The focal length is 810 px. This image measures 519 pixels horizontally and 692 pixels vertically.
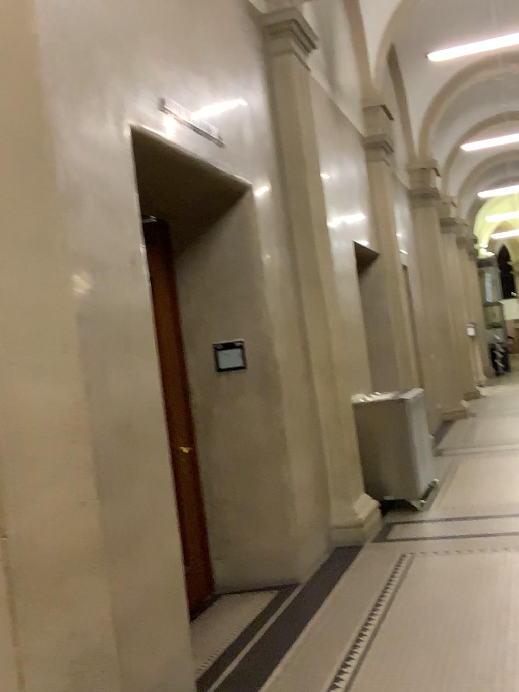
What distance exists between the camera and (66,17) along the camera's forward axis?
134 inches

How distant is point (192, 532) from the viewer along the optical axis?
14.8 ft

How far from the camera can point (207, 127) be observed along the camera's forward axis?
4.67m

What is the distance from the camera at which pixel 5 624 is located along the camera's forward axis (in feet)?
7.84

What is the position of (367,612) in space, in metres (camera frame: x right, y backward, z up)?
(0.60, -4.47, -1.46)

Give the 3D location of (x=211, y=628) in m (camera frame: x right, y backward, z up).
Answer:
(-0.26, -4.45, -1.53)

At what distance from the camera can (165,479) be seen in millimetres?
3496

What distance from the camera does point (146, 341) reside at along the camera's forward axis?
12.2 ft

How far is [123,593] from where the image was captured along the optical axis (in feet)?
10.7

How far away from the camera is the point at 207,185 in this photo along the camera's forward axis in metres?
4.95

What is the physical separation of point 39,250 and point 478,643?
2.74 metres

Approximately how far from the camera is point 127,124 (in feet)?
12.7

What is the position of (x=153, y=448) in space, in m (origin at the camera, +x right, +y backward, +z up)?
(-0.45, -3.51, -0.44)
